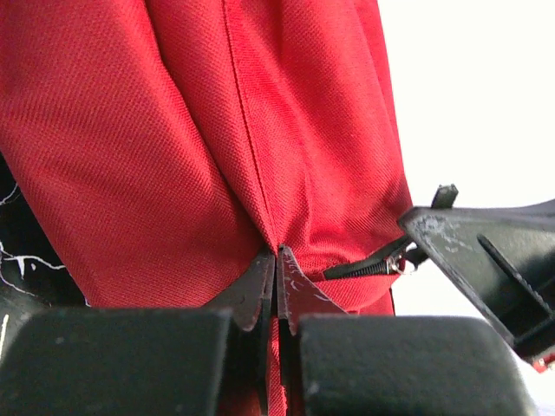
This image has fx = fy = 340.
From this vantage point, how far off is the spot at (265, 81)?
a. 0.142 meters
b. 0.036 meters
c. 0.072 meters
d. 0.280 meters
a. 0.142 meters
Distance of the spot at (357, 146) from the lens?
a. 1.450 meters
b. 0.335 meters
c. 0.697 meters
d. 0.161 meters
d. 0.161 meters
Please give distance of the spot at (389, 166) from the spot at (298, 311).
a. 0.054 meters
b. 0.026 meters
c. 0.112 meters
d. 0.013 meters
c. 0.112 meters
